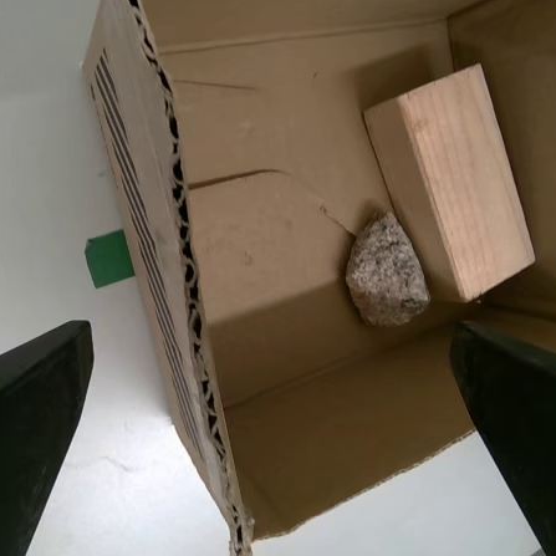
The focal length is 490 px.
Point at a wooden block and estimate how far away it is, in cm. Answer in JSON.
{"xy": [437, 139], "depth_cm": 26.6}
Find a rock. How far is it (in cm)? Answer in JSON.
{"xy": [384, 276], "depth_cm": 28.3}
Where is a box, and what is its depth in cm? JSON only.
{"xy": [235, 74], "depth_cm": 26.3}
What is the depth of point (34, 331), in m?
0.245
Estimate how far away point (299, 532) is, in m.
0.312
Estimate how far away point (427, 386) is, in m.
0.259
